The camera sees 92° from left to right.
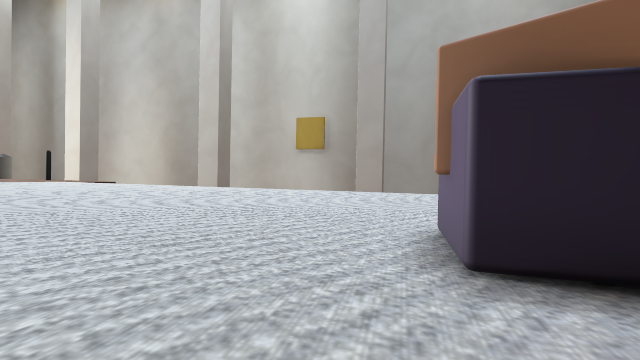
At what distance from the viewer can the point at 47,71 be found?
16.560 ft

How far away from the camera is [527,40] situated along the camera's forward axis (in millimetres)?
177

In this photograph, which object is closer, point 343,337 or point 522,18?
point 343,337

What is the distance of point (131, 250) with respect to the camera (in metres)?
0.187

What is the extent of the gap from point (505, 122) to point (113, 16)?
6.079 metres

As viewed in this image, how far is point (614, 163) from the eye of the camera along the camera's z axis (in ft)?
0.454

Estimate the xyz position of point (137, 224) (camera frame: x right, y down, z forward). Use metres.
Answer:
(-0.165, 0.040, 0.280)

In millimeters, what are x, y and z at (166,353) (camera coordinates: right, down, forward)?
(-40, 45, 81)

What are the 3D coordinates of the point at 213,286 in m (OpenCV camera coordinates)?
(-0.045, 0.045, 0.130)

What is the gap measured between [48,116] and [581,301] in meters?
6.781

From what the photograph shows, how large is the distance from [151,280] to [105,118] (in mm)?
5702

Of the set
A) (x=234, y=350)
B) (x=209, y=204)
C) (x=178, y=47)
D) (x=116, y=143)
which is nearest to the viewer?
(x=234, y=350)

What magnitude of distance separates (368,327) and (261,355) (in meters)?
0.035

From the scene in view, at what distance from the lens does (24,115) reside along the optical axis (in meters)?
5.190

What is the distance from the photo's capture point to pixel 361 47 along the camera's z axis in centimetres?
285.3

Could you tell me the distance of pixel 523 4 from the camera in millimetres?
3273

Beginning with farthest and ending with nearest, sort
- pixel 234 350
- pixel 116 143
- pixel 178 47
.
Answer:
pixel 116 143, pixel 178 47, pixel 234 350

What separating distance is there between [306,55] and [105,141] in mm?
3376

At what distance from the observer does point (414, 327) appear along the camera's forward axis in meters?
0.098

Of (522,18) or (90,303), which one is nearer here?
(90,303)

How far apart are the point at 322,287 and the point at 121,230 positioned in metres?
0.200

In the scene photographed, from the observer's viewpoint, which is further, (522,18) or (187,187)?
(522,18)

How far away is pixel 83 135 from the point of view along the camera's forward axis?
3.783 meters
